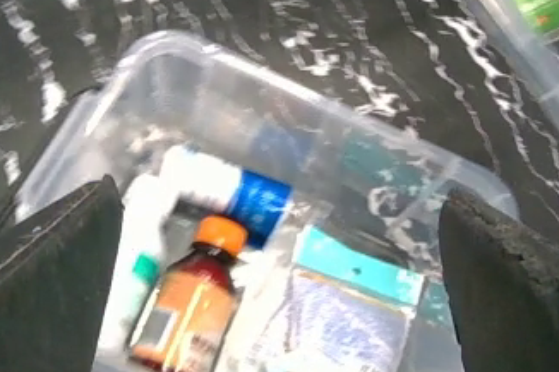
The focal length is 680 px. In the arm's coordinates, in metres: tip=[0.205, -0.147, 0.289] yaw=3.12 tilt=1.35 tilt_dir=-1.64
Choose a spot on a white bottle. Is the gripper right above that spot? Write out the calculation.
White bottle: pixel (150, 201)
Going straight down, the gripper lands at: (192, 350)
Error right in the picture ≈ -0.029 m
Error up in the picture ≈ 0.085 m
Picture right, in the arm's axes = (cos(yaw), sin(yaw)) = (cos(3.12), sin(3.12)) = (-1.000, 0.022)
Picture up, in the arm's axes = (-sin(yaw), cos(yaw)) = (-0.022, -1.000)
Move = error right × picture right + error up × picture up = -0.029 × (-1.000, 0.022) + 0.085 × (-0.022, -1.000) = (0.027, -0.086) m
Target = tip + move = (0.205, -0.147) + (0.027, -0.086) = (0.232, -0.233) m
Length of the move = √(0.027² + (-0.086)²) = 0.090 m
Lined up (within 0.02 m)? 0.090 ≥ 0.02, so no
